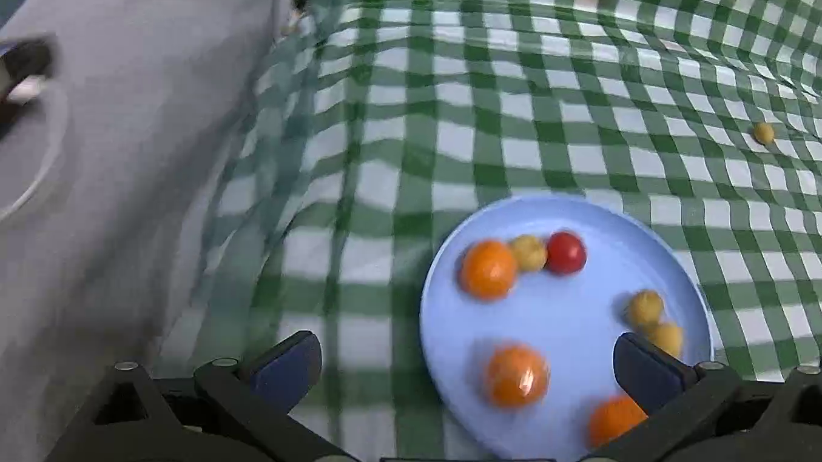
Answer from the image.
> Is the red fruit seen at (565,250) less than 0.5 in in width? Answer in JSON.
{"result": false}
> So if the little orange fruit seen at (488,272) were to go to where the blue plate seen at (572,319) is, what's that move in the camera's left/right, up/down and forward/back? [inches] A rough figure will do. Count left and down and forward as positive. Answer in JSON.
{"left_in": -2, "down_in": 1, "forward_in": 1}
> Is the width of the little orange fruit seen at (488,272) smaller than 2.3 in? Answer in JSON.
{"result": true}
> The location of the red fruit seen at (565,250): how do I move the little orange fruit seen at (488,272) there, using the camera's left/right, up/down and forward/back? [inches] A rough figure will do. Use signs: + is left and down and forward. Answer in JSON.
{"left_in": -2, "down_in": 0, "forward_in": 1}
